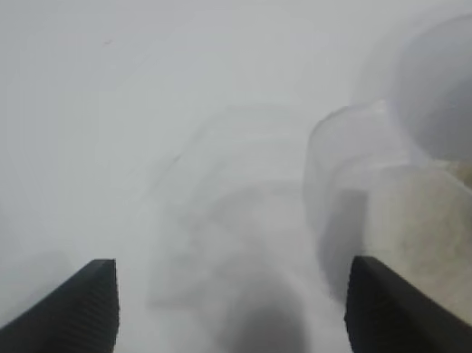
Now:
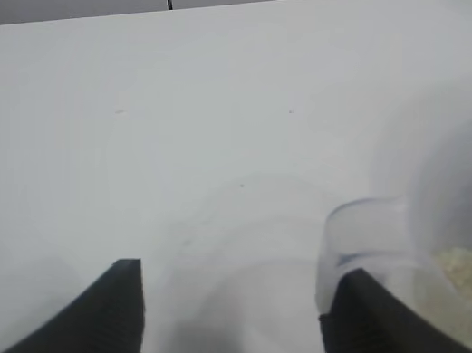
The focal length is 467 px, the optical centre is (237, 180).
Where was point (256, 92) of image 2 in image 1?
[239, 22]
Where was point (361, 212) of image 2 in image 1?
[341, 128]
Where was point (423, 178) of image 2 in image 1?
[403, 95]
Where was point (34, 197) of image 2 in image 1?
[21, 127]
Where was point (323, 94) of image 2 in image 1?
[306, 21]
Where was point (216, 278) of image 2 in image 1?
[200, 192]
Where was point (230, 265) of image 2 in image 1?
[214, 181]
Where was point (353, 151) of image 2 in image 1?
[335, 73]
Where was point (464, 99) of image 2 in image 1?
[445, 20]
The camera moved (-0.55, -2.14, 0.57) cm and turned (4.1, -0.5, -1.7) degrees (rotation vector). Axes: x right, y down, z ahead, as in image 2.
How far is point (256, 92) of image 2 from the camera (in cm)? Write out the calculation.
Same point in image 1: (239, 22)
Lens distortion: small
With the camera's turn undone = (239, 22) rotated by (-4.1, 0.5, 1.7) degrees = (247, 59)
Shift in y = 59 − 92 = -33 px
Pixels from centre = 59 − 180 = -121 px
Depth = (focal length × move down − pixels from centre × move ahead) ÷ shift = (467 × (-2.14) − (-121) × 0.57) ÷ (-33) = (-999.38 − (-68.97)) ÷ (-33) = -930.41 ÷ (-33) = 28.2 cm
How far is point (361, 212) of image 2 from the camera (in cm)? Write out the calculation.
Same point in image 1: (341, 128)
Lens distortion: small
With the camera's turn undone = (341, 128) rotated by (-4.1, 0.5, 1.7) degrees = (346, 165)
Shift in y = 165 − 212 = -47 px
Pixels from centre = 165 − 180 = -15 px
Depth = (focal length × move down − pixels from centre × move ahead) ÷ shift = (467 × (-2.14) − (-15) × 0.57) ÷ (-47) = (-999.38 − (-8.55)) ÷ (-47) = -990.83 ÷ (-47) = 21.1 cm
